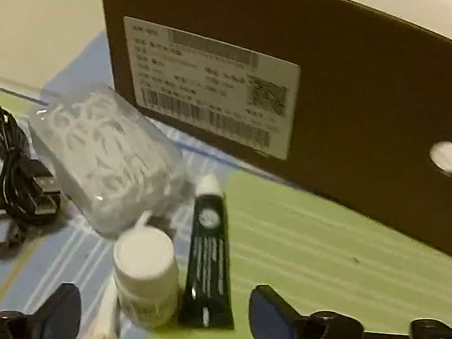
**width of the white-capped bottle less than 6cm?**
Yes

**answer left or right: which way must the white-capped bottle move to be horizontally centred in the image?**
right

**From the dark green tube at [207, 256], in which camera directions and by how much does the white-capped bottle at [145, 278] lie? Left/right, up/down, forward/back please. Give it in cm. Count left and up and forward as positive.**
(2.8, -0.1, -4.6)

